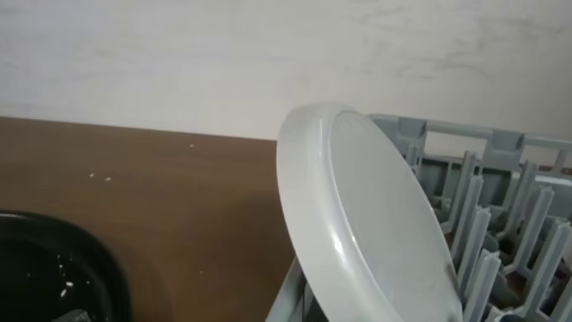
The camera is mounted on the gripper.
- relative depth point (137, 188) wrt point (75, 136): -14.3 cm
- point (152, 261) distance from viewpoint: 38.4 cm
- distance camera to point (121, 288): 33.6 cm
